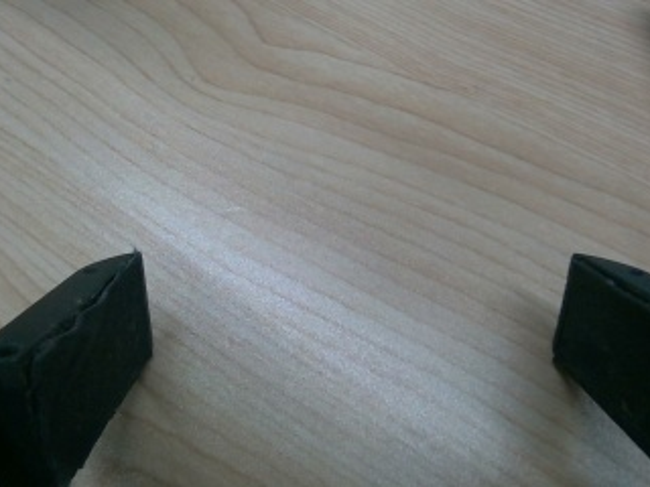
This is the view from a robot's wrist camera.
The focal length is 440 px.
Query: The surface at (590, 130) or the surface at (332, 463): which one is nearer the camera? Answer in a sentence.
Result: Of the surface at (590, 130) and the surface at (332, 463), the shallower in depth is the surface at (332, 463).
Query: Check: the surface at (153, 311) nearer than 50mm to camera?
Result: no
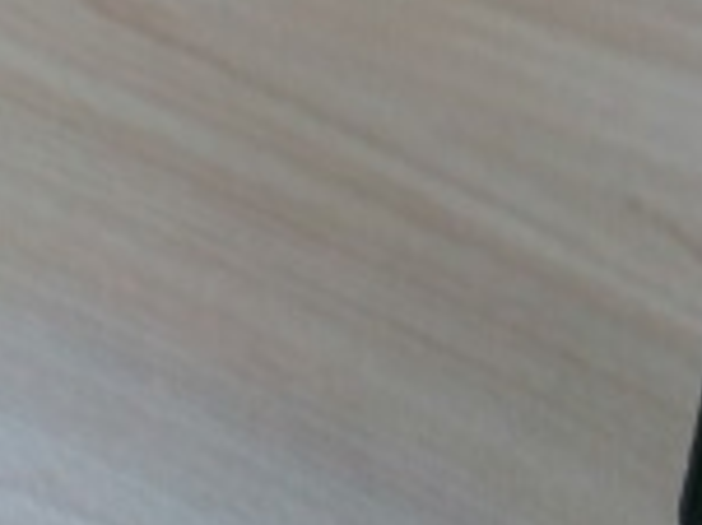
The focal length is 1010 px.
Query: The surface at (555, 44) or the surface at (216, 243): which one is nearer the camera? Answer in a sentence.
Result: Of the surface at (555, 44) and the surface at (216, 243), the shallower in depth is the surface at (216, 243).
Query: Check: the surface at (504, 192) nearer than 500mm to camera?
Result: yes
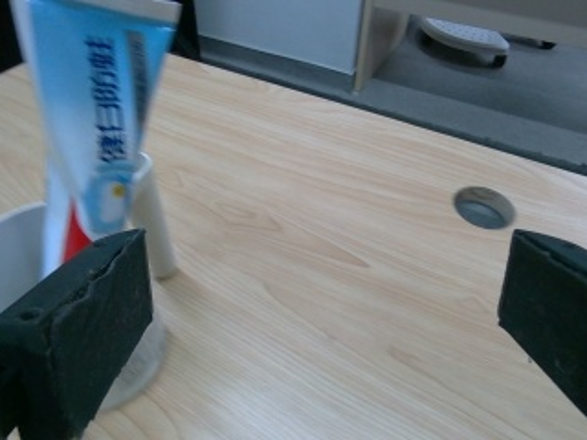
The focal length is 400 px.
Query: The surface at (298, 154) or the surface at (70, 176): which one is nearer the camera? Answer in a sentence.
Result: Of the surface at (298, 154) and the surface at (70, 176), the shallower in depth is the surface at (70, 176).
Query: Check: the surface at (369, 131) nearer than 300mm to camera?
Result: no
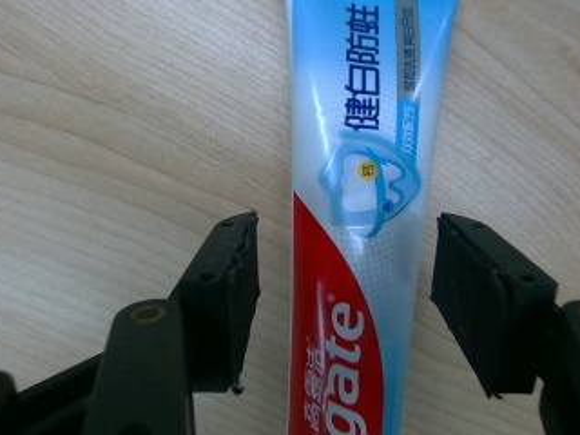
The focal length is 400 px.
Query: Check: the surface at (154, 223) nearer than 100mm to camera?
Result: no
